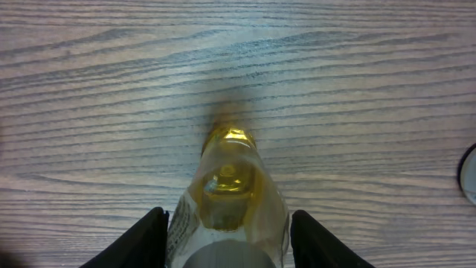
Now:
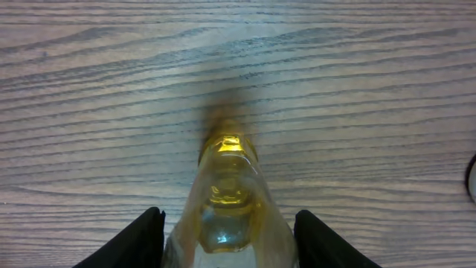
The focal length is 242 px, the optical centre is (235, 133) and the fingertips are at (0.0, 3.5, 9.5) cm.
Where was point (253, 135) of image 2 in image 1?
[258, 130]
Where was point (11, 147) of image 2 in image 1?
[34, 137]
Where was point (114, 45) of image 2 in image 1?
[132, 45]
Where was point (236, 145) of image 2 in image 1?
[241, 134]
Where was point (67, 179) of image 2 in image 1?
[84, 169]
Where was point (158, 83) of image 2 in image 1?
[171, 81]
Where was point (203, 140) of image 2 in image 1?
[210, 134]
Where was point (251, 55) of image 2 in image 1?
[257, 56]
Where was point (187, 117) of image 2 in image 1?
[197, 113]
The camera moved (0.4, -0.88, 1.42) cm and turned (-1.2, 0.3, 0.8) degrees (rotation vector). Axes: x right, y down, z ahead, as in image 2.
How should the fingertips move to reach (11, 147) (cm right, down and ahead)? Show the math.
Match in image 1: (34, 137)
Lens distortion: small
With the camera's turn undone = (34, 137) rotated by (1.2, -0.3, -0.8) degrees = (32, 135)
Shift in x = 32 - 11 = 21 px
Pixels from centre = 32 - 235 = -203 px
Depth = (focal length * move right - pixels from centre * move ahead) / shift = (242 * 0.4 - (-203) * 1.42) / 21 = (96.8 - (-288.26)) / 21 = 385.06 / 21 = 18.3 cm
Right of the camera: about -17.2 cm
Down from the camera: about 1.1 cm
From the fingertips = (right, down, depth) - fingertips = (-17.2, 1.1, 18.3) - (0.0, 3.5, 9.5) = (-17.2, -2.4, 8.8) cm
Between the fingers? no
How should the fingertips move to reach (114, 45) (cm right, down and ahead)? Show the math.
Match in image 1: (132, 45)
Lens distortion: small
With the camera's turn undone = (132, 45) rotated by (1.2, -0.3, -0.8) degrees = (128, 40)
Shift in x = 128 - 114 = 14 px
Pixels from centre = 128 - 235 = -107 px
Depth = (focal length * move right - pixels from centre * move ahead) / shift = (242 * 0.4 - (-107) * 1.42) / 14 = (96.8 - (-151.94)) / 14 = 248.74 / 14 = 17.8 cm
Right of the camera = (x - centre x) * depth / focal length = (114 - 235) * 17.8 / 242 = -8.9 cm
Down from the camera = (y - centre y) * depth / focal length = (45 - 133) * 17.8 / 242 = -6.5 cm
From the fingertips = (right, down, depth) - fingertips = (-8.9, -6.5, 17.8) - (0.0, 3.5, 9.5) = (-8.9, -10.0, 8.3) cm
Between the fingers? no
